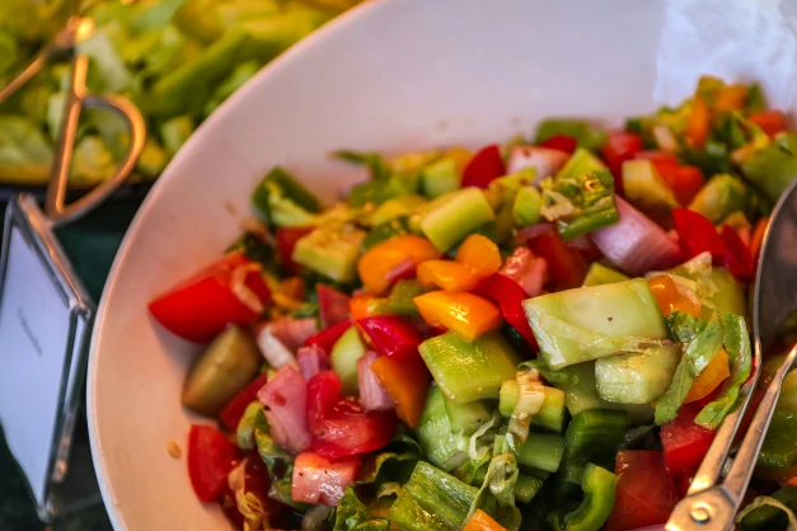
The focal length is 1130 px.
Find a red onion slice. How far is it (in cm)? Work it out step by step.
Position in the image: (637, 243)
Opposite edges: (601, 228), (679, 262)
Size in the image = √((679 - 601)² + (262 - 228)²) = 85 px
Real size ≈ 2.7 cm
Distance from the camera = focal length · real size / size in the image = 1130 · 2.7 / 85 = 35.9 cm
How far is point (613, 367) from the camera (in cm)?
32.0
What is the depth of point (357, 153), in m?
0.440
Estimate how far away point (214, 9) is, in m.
0.510
